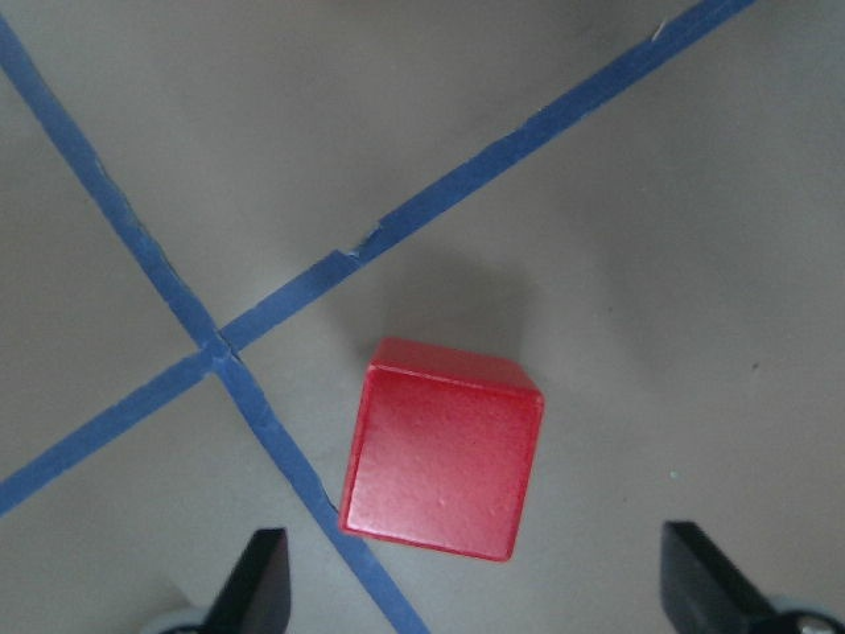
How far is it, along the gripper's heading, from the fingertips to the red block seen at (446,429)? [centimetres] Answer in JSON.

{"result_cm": 1}

